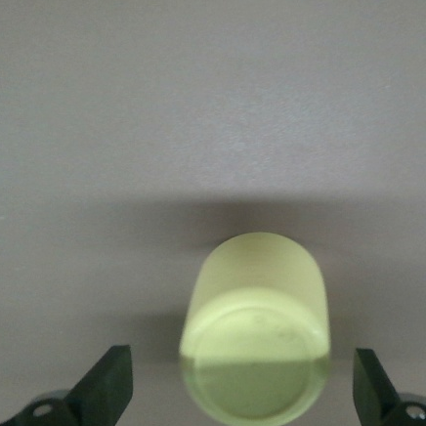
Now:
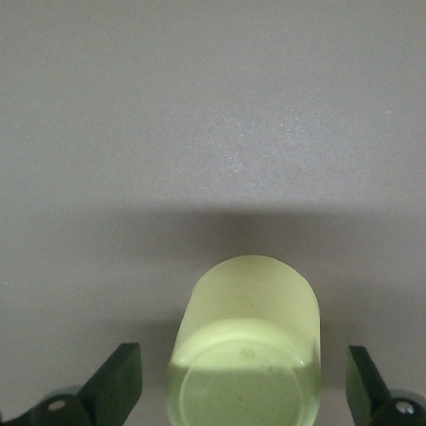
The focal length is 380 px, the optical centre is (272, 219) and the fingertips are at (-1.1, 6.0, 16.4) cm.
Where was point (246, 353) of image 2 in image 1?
[257, 320]
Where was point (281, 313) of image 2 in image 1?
[290, 282]
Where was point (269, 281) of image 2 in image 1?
[276, 255]
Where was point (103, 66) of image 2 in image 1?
[102, 50]
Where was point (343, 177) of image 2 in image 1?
[344, 152]
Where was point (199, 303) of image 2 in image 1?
[208, 277]
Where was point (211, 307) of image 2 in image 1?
[221, 279]
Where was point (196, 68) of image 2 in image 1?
[196, 49]
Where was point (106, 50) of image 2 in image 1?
[104, 33]
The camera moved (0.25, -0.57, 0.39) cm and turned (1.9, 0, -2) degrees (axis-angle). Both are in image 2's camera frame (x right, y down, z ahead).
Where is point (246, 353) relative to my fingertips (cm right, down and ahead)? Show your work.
Match in image 1: (257, 320)
Lens distortion: small
Corrected for the turn = (257, 320) rotated by (-1.9, 0, 2) degrees = (253, 333)
Shift in y = 333 - 353 = -20 px
Pixels from centre = 333 - 219 = 114 px
Depth = (focal length * move down - pixels from centre * move ahead) / shift = (380 * (-0.57) - 114 * 0.39) / (-20) = (-216.6 - 44.46) / (-20) = -261.06 / (-20) = 13.1 cm
Right of the camera = (x - centre x) * depth / focal length = (246 - 272) * 13.1 / 380 = -0.9 cm
Down from the camera = (y - centre y) * depth / focal length = (353 - 219) * 13.1 / 380 = 4.6 cm
Offset = (right, down, depth) - fingertips = (-0.9, 4.6, 13.1) - (-1.1, 6.0, 16.4) = (0.2, -1.4, -3.3) cm
If I closed now, would that point be between the fingertips? maybe
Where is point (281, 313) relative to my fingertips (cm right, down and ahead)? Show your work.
Match in image 1: (290, 282)
Lens distortion: small
Corrected for the turn = (290, 282) rotated by (-1.9, 0, 2) degrees = (288, 296)
Shift in y = 296 - 313 = -17 px
Pixels from centre = 296 - 219 = 77 px
Depth = (focal length * move down - pixels from centre * move ahead) / shift = (380 * (-0.57) - 77 * 0.39) / (-17) = (-216.6 - 30.03) / (-17) = -246.63 / (-17) = 14.5 cm
Right of the camera = (x - centre x) * depth / focal length = (281 - 272) * 14.5 / 380 = 0.3 cm
Down from the camera = (y - centre y) * depth / focal length = (313 - 219) * 14.5 / 380 = 3.6 cm
Offset = (right, down, depth) - fingertips = (0.3, 3.6, 14.5) - (-1.1, 6.0, 16.4) = (1.4, -2.4, -1.9) cm
If I closed now, would that point be between the fingertips? no
